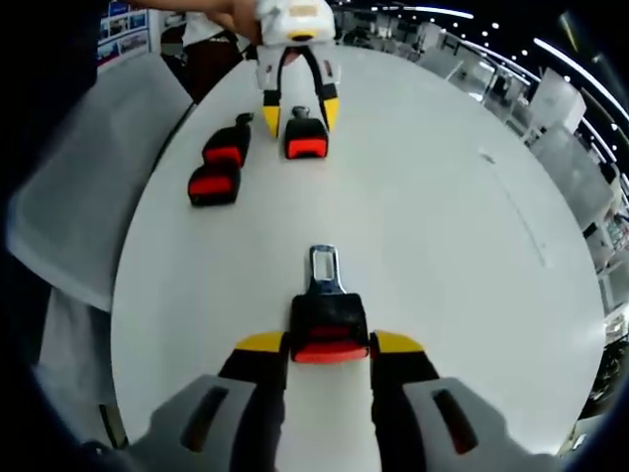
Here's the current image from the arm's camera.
depth at point (314, 121) (inches)	9.5
direct distance point (490, 268)–point (484, 343) (inches)	3.4
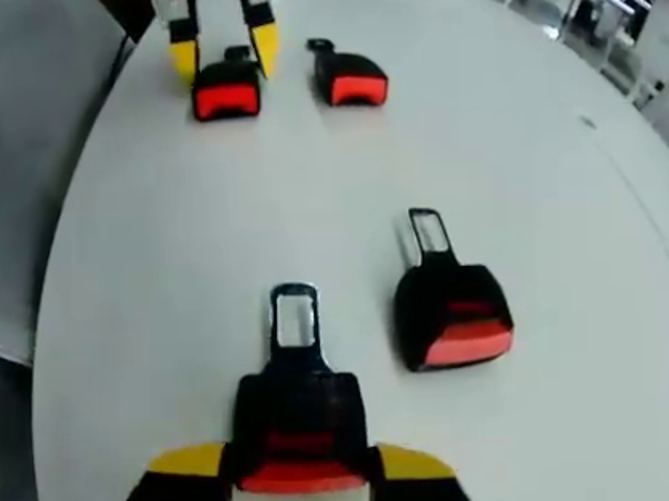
depth at point (92, 488) (inches)	3.6
direct distance point (287, 200)–point (338, 485) (inches)	5.8
